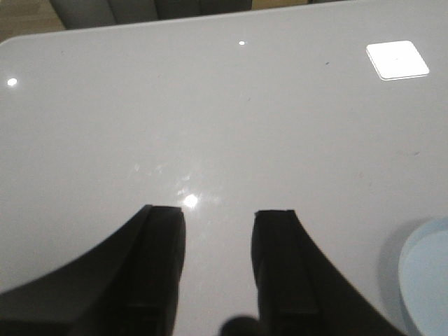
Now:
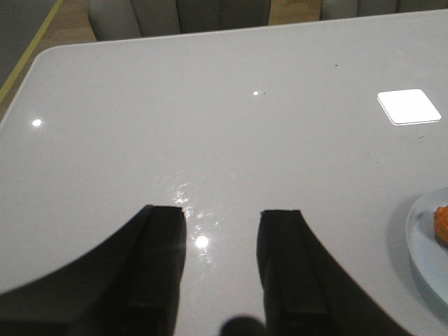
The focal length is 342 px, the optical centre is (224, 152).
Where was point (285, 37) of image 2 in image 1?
[274, 22]
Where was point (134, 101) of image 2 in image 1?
[111, 107]
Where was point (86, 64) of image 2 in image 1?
[55, 59]
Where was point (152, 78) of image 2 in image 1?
[129, 77]
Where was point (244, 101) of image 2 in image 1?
[230, 106]
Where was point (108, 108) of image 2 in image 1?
[82, 116]
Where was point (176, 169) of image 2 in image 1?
[158, 191]
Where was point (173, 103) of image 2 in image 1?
[153, 108]
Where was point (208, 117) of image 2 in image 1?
[191, 125]
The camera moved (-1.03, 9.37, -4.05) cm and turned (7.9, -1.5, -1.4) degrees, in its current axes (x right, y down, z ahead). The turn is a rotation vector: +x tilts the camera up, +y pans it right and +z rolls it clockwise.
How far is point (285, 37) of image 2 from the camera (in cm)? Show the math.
Same point in image 1: (274, 22)
Lens distortion: small
Without the rotation = (274, 22) rotated by (-7.9, 1.5, 1.4) degrees = (283, 74)
Disparity in y = 74 - 37 = 37 px
Pixels from centre = 74 - 152 = -78 px
Depth = (focal length * move down - pixels from centre * move ahead) / disparity = (342 * 9.37 - (-78) * (-4.05)) / 37 = (3204.54 - 315.9) / 37 = 2888.64 / 37 = 78.1 cm
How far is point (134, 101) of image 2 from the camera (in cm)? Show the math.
Same point in image 1: (111, 107)
Lens distortion: small
Without the rotation = (111, 107) rotated by (-7.9, 1.5, 1.4) degrees = (122, 152)
Disparity in y = 152 - 101 = 51 px
Pixels from centre = 152 - 152 = 0 px
Depth = (focal length * move down - pixels from centre * move ahead) / disparity = (342 * 9.37 - 0 * (-4.05)) / 51 = (3204.54 - 0) / 51 = 3204.54 / 51 = 62.8 cm
